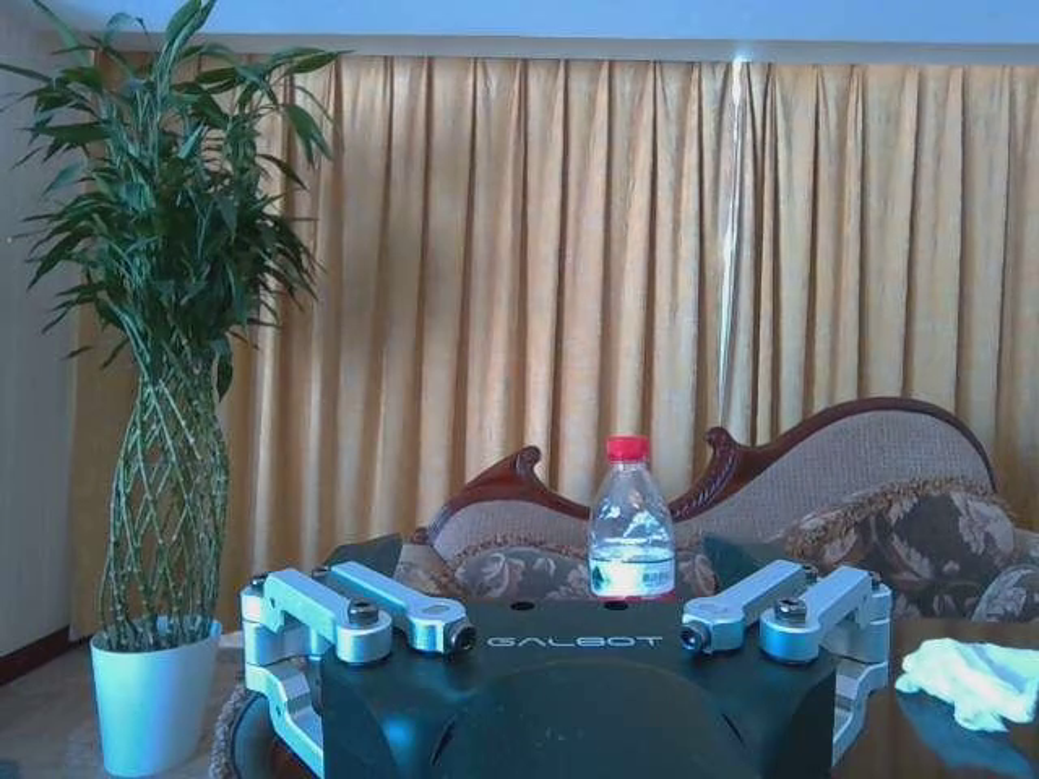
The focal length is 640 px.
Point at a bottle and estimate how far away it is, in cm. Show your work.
Location: (630, 528)
Edge pixels: (590, 518), (671, 518)
Span in pixels = 671 - 590 = 81 px
Real span ≈ 6.2 cm
Depth = focal length · real span / span in pixels = 640 · 6.2 / 81 = 49.0 cm
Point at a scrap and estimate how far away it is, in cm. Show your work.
Location: (974, 679)
Edge pixels: (962, 726), (972, 644)
Span in pixels = √((972 - 962)² + (726 - 644)²) = 83 px
Real span ≈ 6.7 cm
Depth = focal length · real span / span in pixels = 640 · 6.7 / 83 = 51.7 cm
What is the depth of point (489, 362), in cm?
246.2
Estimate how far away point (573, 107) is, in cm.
245.9
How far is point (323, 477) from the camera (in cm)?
245.6
